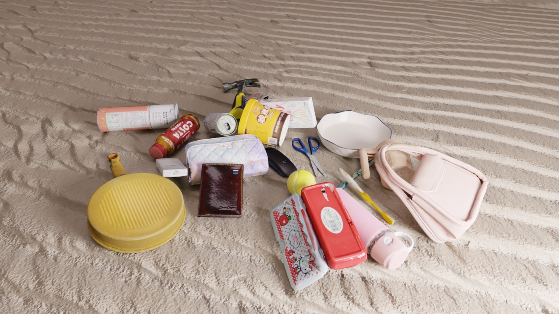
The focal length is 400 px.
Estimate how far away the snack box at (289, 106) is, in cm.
112.6
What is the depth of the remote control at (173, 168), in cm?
95.3
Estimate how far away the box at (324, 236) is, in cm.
77.6
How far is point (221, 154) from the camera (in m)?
0.95
